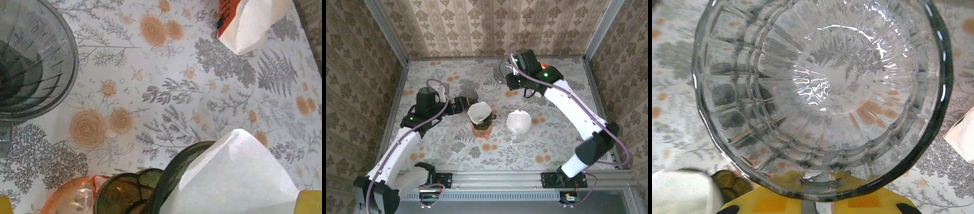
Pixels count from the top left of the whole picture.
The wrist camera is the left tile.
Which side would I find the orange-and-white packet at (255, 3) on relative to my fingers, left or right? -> Right.
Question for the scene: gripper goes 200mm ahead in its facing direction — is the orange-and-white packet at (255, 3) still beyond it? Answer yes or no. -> Yes.
